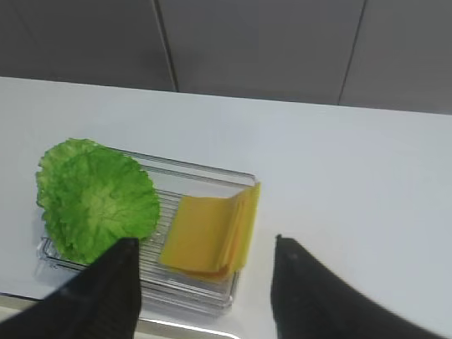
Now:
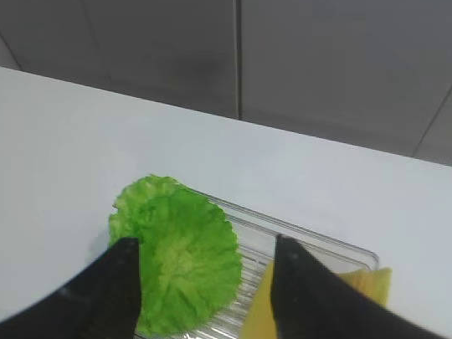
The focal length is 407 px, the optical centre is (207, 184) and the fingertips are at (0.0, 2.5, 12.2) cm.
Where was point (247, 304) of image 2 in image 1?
[164, 234]
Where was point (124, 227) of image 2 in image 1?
[49, 181]
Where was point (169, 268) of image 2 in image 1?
[96, 212]
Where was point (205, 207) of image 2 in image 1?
[121, 160]
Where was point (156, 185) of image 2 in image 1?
[76, 146]
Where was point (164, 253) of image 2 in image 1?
[89, 200]
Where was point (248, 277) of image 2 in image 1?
[164, 213]
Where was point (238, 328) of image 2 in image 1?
[158, 253]
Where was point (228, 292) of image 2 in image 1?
[149, 227]
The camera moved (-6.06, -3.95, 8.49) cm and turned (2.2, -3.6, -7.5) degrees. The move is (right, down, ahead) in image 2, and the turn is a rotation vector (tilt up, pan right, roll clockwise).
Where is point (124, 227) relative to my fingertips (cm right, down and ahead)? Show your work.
Match in image 1: (49, 181)
Lens distortion: small
Without the rotation = (49, 181) rotated by (-2.2, 3.6, 7.5) degrees = (78, 178)
Parallax in y = 178 − 227 = -49 px
Pixels from centre = 178 − 184 = -6 px
Depth = (focal length × move down − pixels from centre × move ahead) / parallax = (407 × (-3.95) − (-6) × 8.49) / (-49) = (-1607.65 − (-50.94)) / (-49) = -1556.71 / (-49) = 31.8 cm
Right of the camera = (x − centre x) × depth / focal length = (124 − 207) × 31.8 / 407 = -6.5 cm
Down from the camera = (y − centre y) × depth / focal length = (227 − 184) × 31.8 / 407 = 3.4 cm
From the fingertips = (right, down, depth) − fingertips = (-6.5, 3.4, 31.8) − (0.0, 2.5, 12.2) = (-6.5, 0.9, 19.6) cm
If I closed now, would that point be between the fingertips? no
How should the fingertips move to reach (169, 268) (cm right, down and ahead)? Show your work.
Match in image 1: (96, 212)
Lens distortion: small
Without the rotation = (96, 212) rotated by (-2.2, 3.6, 7.5) degrees = (119, 214)
Parallax in y = 214 − 268 = -54 px
Pixels from centre = 214 − 184 = 30 px
Depth = (focal length × move down − pixels from centre × move ahead) / parallax = (407 × (-3.95) − 30 × 8.49) / (-54) = (-1607.65 − 254.7) / (-54) = -1862.35 / (-54) = 34.5 cm
Right of the camera = (x − centre x) × depth / focal length = (169 − 207) × 34.5 / 407 = -3.2 cm
Down from the camera = (y − centre y) × depth / focal length = (268 − 184) × 34.5 / 407 = 7.1 cm
From the fingertips = (right, down, depth) − fingertips = (-3.2, 7.1, 34.5) − (0.0, 2.5, 12.2) = (-3.2, 4.6, 22.3) cm
If I closed now, would that point be between the fingertips? no
